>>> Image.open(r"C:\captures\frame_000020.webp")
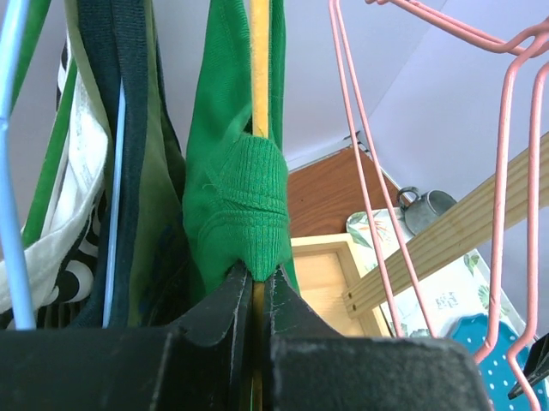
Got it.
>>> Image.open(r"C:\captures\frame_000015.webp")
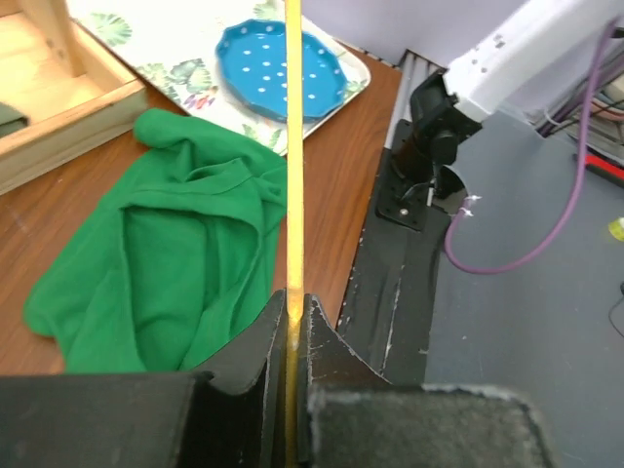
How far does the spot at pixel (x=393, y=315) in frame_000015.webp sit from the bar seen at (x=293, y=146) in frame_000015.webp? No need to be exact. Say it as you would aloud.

thirty-six centimetres

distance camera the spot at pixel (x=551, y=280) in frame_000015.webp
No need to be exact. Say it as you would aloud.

fifty-five centimetres

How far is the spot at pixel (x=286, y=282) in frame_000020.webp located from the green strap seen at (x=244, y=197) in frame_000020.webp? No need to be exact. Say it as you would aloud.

three centimetres

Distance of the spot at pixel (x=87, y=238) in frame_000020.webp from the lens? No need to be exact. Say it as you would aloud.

fifteen centimetres

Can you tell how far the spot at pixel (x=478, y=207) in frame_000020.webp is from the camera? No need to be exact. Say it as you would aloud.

thirty-four centimetres

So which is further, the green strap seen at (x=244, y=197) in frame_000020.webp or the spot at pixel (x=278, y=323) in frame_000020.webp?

the green strap seen at (x=244, y=197) in frame_000020.webp

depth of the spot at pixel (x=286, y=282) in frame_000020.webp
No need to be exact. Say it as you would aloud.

eleven centimetres

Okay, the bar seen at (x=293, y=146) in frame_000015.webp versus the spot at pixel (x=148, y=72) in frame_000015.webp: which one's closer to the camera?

the bar seen at (x=293, y=146) in frame_000015.webp

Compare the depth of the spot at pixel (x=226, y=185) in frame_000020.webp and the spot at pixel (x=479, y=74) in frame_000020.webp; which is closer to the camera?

the spot at pixel (x=226, y=185) in frame_000020.webp

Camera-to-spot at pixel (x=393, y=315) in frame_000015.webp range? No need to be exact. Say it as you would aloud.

forty-five centimetres

